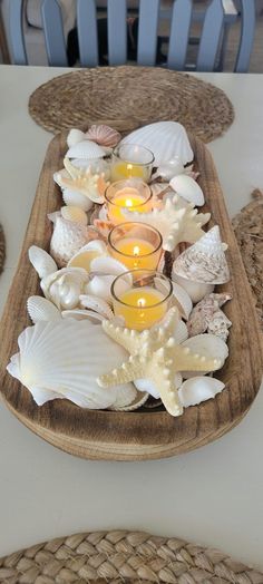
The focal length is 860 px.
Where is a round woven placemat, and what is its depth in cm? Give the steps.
Position in the image: (132, 101)
Opposite edges: (31, 97), (232, 106)
Size in pixels = sqrt((232 - 31)^2 + (106 - 97)^2) = 201 px
True size: about 32.6 cm
Distance = focal length * true size / size in pixels = 860 * 32.6 / 201 = 139.5 cm
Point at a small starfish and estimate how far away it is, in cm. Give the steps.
Position in the image: (155, 360)
Opposite edges: (105, 331), (218, 368)
Size in pixels = sqrt((218 - 105)^2 + (368 - 331)^2) = 119 px
True size: about 11.2 cm
Distance = focal length * true size / size in pixels = 860 * 11.2 / 119 = 80.9 cm
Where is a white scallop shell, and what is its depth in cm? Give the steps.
Position in the image: (69, 363)
Opposite edges: (19, 347), (133, 386)
Size in pixels = sqrt((133 - 19)^2 + (386 - 347)^2) = 120 px
True size: about 11.4 cm
Distance = focal length * true size / size in pixels = 860 * 11.4 / 120 = 81.7 cm
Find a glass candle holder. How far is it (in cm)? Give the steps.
Position in the image: (142, 298)
Opposite edges: (117, 315), (167, 278)
Size in pixels = sqrt((167 - 117)^2 + (315 - 278)^2) = 62 px
True size: about 6.5 cm
Distance = focal length * true size / size in pixels = 860 * 6.5 / 62 = 90.2 cm
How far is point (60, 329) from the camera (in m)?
0.833
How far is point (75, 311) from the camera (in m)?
0.873
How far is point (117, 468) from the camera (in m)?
0.843
